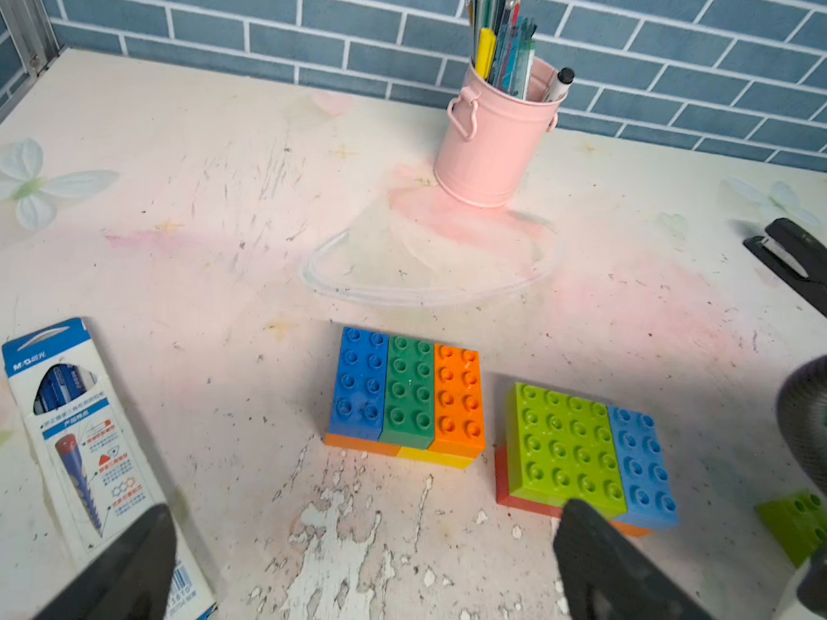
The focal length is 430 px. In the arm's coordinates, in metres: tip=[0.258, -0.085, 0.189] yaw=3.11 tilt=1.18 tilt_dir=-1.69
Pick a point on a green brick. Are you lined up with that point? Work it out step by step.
Green brick: pixel (408, 429)
Going straight down, the gripper lands at: (299, 596)
Gap right in the picture ~ 0.056 m
Gap up in the picture ~ 0.074 m
Picture right, in the arm's axes = (cos(yaw), sin(yaw)) = (cos(3.11), sin(3.11)) = (-1.000, 0.032)
Picture up, in the arm's axes = (-sin(yaw), cos(yaw)) = (-0.032, -1.000)
Move = gap right * picture right + gap up * picture up = 0.056 * (-1.000, 0.032) + 0.074 * (-0.032, -1.000) = (-0.058, -0.072) m
Goal = tip + move = (0.258, -0.085) + (-0.058, -0.072) = (0.200, -0.157) m
Length of the move = sqrt((-0.058)**2 + (-0.072)**2) = 0.092 m
Lined up (within 0.02 m)? 0.092 >= 0.02, so no
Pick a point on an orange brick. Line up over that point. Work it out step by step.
Orange brick: pixel (459, 439)
Going straight down, the gripper lands at: (299, 596)
Gap right in the picture ~ 0.087 m
Gap up in the picture ~ 0.070 m
Picture right, in the arm's axes = (cos(yaw), sin(yaw)) = (cos(3.11), sin(3.11)) = (-1.000, 0.032)
Picture up, in the arm's axes = (-sin(yaw), cos(yaw)) = (-0.032, -1.000)
Move = gap right * picture right + gap up * picture up = 0.087 * (-1.000, 0.032) + 0.070 * (-0.032, -1.000) = (-0.089, -0.067) m
Goal = tip + move = (0.258, -0.085) + (-0.089, -0.067) = (0.169, -0.152) m
Length of the move = sqrt((-0.089)**2 + (-0.067)**2) = 0.111 m
Lined up to begin with (within 0.02 m)? 0.111 >= 0.02, so no
